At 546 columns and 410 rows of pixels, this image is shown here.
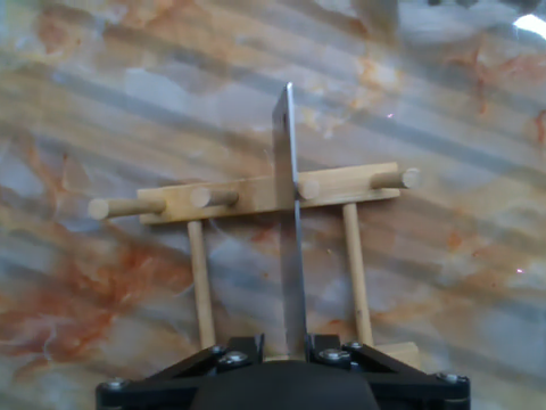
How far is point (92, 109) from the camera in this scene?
31.7cm

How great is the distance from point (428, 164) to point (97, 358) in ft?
0.77

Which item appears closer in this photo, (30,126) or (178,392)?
(178,392)

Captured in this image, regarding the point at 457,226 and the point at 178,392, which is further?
the point at 457,226

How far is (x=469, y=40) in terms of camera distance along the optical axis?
1.007ft

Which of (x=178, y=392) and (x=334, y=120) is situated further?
(x=334, y=120)

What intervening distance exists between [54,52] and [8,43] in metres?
0.03

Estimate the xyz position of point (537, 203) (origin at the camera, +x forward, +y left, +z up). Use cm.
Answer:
(30.8, -16.1, 0.1)

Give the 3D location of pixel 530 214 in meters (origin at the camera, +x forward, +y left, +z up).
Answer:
(0.308, -0.157, -0.006)

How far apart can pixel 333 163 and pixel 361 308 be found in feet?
0.29

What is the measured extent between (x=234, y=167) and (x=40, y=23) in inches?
5.74

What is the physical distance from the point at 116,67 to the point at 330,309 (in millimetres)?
196

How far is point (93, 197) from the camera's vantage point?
12.52 inches

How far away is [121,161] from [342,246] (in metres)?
0.14

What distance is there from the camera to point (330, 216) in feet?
1.02

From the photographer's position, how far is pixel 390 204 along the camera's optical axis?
31.1cm

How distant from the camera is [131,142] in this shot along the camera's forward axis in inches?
12.45

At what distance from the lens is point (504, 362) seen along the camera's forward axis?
0.31 metres

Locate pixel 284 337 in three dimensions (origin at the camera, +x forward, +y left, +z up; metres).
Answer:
(0.315, -0.007, -0.081)

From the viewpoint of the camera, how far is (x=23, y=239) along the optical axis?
320 mm

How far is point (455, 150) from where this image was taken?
1.013 ft
